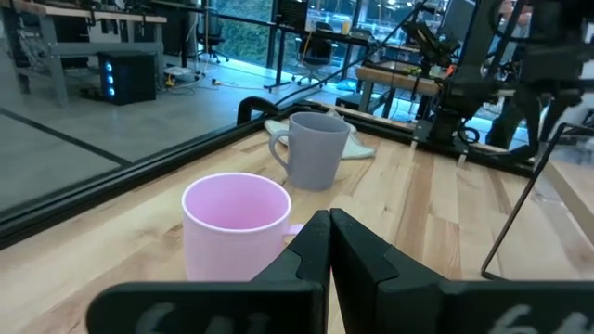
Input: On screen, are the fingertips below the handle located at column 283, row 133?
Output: Yes.
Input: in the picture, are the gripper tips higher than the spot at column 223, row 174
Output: No.
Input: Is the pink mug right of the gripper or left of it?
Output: left
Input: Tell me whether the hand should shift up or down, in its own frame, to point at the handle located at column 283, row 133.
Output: down
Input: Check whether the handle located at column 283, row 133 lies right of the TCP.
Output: No.
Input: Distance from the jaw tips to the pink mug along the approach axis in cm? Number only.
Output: 15.5
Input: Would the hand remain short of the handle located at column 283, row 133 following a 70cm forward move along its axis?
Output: No.
